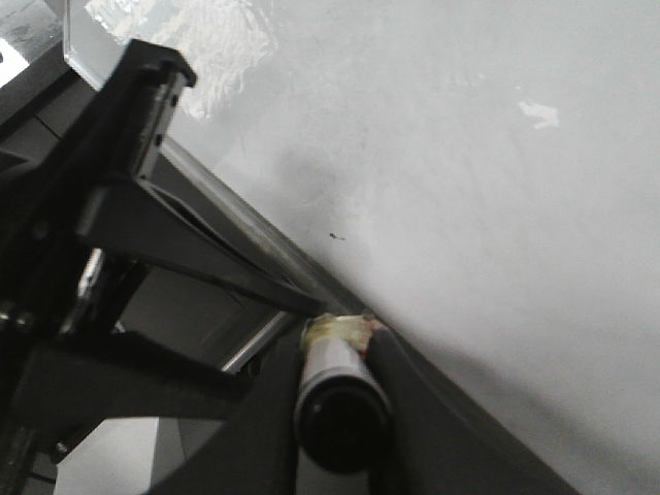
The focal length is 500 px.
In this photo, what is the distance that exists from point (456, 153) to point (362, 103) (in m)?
0.061

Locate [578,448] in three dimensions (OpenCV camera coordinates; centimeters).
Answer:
(8.6, 7.4, 17.9)

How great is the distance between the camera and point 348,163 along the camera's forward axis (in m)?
0.256

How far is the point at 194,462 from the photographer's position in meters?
0.067

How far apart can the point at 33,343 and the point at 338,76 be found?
0.178 metres

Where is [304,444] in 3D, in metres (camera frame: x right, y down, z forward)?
(-0.005, 0.032, 0.078)

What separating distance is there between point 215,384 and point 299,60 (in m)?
0.190

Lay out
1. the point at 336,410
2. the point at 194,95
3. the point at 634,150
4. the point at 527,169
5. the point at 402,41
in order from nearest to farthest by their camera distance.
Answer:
the point at 336,410
the point at 634,150
the point at 527,169
the point at 402,41
the point at 194,95

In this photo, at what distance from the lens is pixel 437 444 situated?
6.9 cm

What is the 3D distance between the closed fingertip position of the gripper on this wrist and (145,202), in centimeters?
8.4

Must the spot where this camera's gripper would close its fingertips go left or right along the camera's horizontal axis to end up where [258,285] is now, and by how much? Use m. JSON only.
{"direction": "left", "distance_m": 0.024}

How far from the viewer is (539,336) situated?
0.603 feet

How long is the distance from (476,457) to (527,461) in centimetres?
15.1

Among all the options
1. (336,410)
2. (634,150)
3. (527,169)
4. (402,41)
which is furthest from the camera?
(402,41)

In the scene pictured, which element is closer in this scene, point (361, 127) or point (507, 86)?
point (507, 86)

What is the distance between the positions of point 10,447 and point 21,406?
0.043 feet

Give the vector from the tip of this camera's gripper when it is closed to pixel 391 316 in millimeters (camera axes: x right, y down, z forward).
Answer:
(27, 6, 125)

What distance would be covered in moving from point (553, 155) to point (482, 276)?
0.176ft

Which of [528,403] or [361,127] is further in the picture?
[361,127]

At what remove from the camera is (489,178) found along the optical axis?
0.193 metres

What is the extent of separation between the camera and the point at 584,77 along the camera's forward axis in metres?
0.163

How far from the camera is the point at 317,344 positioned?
0.105 m

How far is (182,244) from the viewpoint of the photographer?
6.12 inches

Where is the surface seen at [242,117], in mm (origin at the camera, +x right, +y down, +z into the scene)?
(-62, -81, 341)

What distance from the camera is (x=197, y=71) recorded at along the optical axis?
15.47 inches

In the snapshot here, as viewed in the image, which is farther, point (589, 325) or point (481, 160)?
point (481, 160)

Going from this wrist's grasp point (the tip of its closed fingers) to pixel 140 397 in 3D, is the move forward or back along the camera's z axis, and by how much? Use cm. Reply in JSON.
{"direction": "forward", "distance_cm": 3.6}
